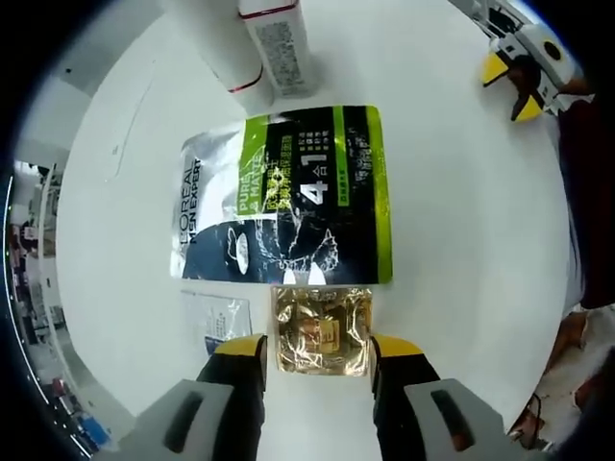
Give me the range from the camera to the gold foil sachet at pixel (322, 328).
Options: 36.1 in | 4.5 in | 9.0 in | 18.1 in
4.5 in

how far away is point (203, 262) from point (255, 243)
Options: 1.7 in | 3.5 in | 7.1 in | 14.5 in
1.7 in

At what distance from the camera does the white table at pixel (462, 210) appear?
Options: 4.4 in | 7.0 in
4.4 in

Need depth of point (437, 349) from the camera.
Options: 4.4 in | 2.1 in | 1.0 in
4.4 in

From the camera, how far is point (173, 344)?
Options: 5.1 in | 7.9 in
5.1 in

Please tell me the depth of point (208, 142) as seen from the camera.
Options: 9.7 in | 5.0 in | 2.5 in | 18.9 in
5.0 in

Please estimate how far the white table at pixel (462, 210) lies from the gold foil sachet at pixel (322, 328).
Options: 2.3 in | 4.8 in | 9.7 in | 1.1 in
4.8 in

